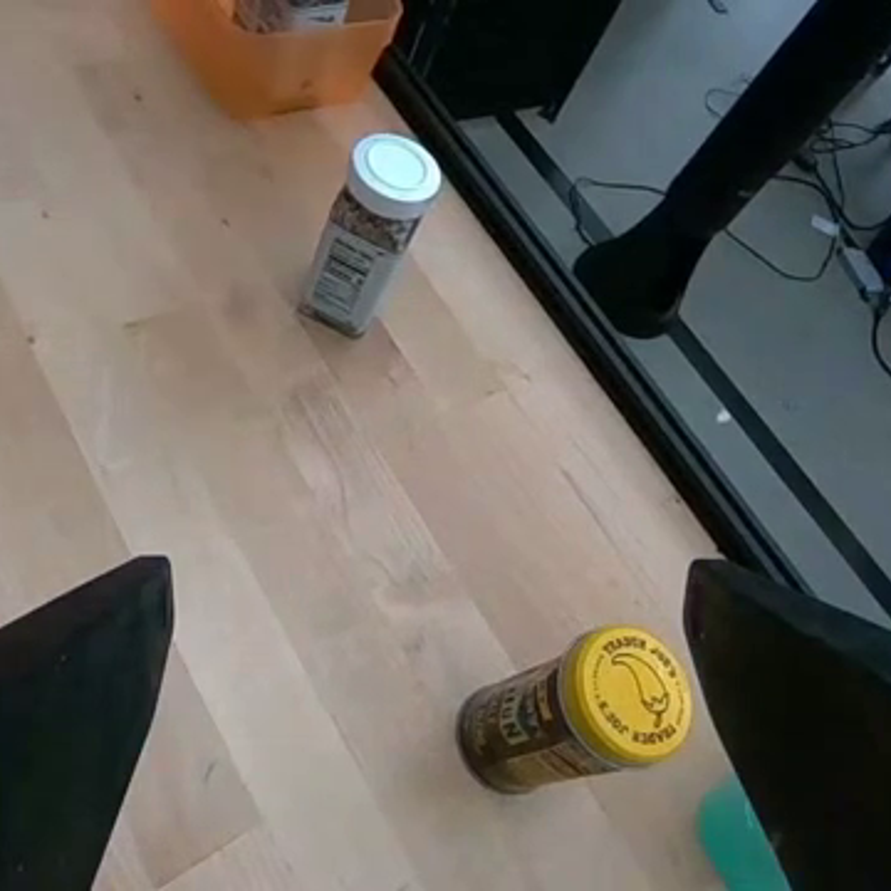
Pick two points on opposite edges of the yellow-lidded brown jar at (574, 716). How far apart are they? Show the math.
Actual size ≈ 4.8 cm
Opposite edges: (561, 654), (588, 777)
Size in pixels = sqrt((588 - 561)^2 + (777 - 654)^2) = 126 px
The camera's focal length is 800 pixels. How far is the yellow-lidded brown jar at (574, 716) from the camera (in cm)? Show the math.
Depth = focal length * actual size / size in pixels = 800 * 4.8 / 126 = 30.5 cm
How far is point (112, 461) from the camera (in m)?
0.385
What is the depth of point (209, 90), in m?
0.524
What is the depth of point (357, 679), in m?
0.368
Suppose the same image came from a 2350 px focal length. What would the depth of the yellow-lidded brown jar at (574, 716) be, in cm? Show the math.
Depth = focal length * actual size / size in pixels = 2350 * 4.8 / 126 = 89.5 cm
